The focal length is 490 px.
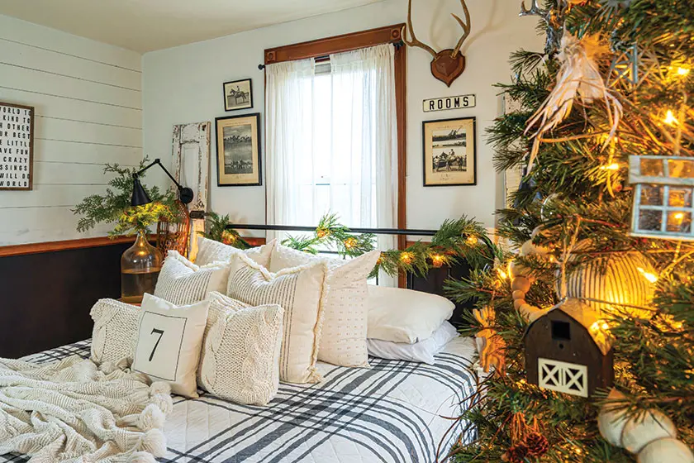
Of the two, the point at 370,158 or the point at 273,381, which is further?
the point at 370,158

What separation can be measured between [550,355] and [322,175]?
271 cm

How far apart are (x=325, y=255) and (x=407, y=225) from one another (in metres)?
0.59

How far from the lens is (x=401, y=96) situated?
2.97 metres

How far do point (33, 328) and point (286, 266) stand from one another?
215 centimetres

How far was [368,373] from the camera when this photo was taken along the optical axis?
2.05 meters

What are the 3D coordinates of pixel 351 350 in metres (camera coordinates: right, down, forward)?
(0.02, 0.52, 2.13)

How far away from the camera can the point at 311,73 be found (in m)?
3.27

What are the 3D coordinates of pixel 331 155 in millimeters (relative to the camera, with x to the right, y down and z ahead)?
(-100, -502, 3197)

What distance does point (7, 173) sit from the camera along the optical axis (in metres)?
3.27

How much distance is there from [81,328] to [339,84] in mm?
2619

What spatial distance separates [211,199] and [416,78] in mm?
1836

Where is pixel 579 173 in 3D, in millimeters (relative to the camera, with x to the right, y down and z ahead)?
(344, -86, 720)

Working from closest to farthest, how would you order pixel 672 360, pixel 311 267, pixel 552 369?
pixel 672 360 < pixel 552 369 < pixel 311 267

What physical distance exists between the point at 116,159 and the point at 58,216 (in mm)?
659

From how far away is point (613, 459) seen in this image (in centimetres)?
60

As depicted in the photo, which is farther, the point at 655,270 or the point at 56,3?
the point at 56,3

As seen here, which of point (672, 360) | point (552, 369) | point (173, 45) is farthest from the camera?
point (173, 45)

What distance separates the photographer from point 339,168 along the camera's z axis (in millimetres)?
3193

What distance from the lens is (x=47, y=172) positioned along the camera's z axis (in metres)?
3.54

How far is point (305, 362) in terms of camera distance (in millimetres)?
1944

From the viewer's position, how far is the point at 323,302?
6.56 feet

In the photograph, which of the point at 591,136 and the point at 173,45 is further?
the point at 173,45
